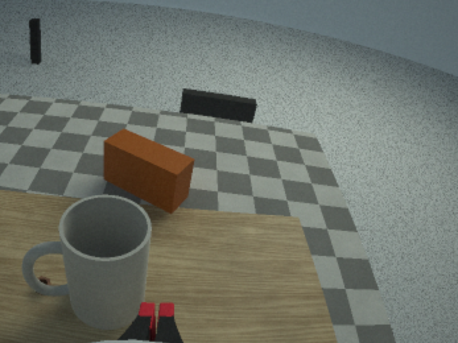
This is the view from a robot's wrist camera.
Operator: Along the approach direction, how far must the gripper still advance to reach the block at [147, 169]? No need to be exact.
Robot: Approximately 27 cm
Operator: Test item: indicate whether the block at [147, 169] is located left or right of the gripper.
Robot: Left
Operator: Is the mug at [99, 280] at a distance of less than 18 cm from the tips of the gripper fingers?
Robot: Yes
